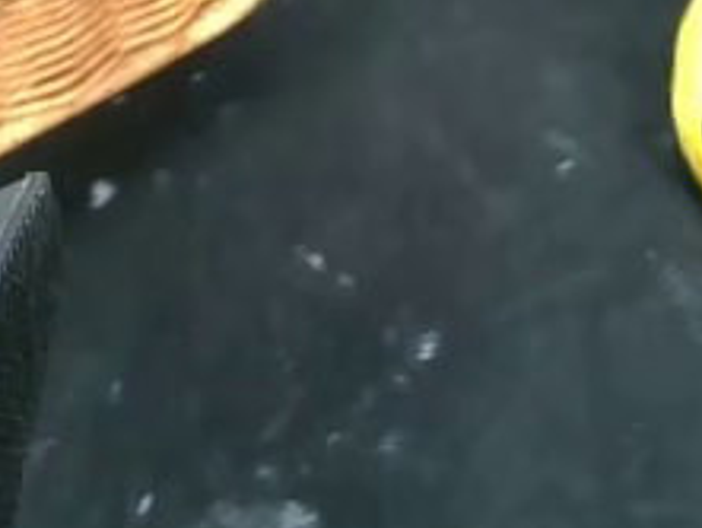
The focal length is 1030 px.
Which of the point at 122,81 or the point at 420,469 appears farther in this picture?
the point at 122,81

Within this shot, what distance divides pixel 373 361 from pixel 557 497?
0.179 ft

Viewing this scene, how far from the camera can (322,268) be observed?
0.260 metres

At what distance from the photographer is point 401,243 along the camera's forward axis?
26.7 cm

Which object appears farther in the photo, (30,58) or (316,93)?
(316,93)

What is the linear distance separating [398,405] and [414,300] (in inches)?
1.10

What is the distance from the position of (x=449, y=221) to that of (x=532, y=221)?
0.023m

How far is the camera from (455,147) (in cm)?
28.2

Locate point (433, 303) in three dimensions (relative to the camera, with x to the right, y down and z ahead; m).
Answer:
(0.021, 0.010, 0.262)

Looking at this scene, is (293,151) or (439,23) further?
(439,23)

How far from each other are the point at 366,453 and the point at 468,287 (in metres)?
0.052

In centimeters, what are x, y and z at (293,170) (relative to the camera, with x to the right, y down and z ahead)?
(-1.5, -2.5, 27.0)

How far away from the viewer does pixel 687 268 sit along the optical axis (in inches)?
11.01

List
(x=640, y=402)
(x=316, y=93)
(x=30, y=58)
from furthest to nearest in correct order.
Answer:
(x=316, y=93) → (x=640, y=402) → (x=30, y=58)

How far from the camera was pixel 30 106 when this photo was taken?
249 mm

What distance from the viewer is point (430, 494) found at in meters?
0.241

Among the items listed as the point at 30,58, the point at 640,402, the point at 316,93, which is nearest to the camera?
the point at 30,58

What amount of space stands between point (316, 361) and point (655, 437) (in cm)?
8.7

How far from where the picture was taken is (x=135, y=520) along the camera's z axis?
228 mm

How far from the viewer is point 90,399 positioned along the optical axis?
237mm

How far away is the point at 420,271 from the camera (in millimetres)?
265

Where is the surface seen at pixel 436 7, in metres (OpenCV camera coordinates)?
(0.025, -0.076, 0.301)
